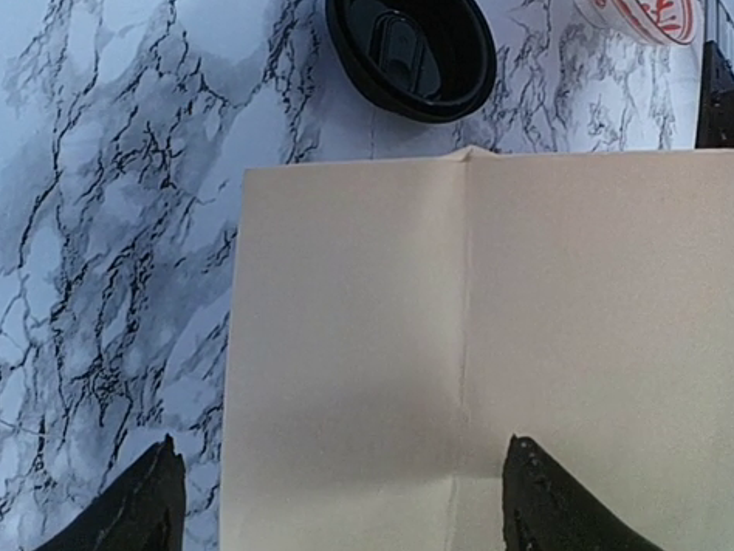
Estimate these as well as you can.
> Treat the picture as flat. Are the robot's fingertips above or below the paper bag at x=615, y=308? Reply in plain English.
The robot's fingertips appear below the paper bag at x=615, y=308 in the picture.
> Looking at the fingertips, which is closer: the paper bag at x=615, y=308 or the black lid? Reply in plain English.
Given the paper bag and the black lid, the closer one to the gripper is the paper bag.
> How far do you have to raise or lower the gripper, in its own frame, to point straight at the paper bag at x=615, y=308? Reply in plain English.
For the arm to point straight at the paper bag at x=615, y=308, its up/down shift in the tool frame is 1.1 inches up.
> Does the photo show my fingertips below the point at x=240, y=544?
No.
